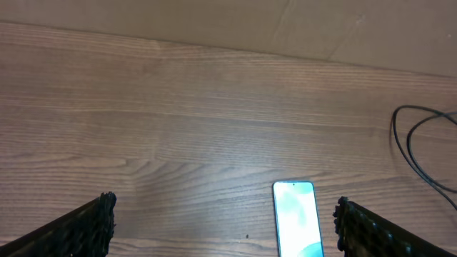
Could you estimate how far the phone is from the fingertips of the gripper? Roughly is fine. 344 mm
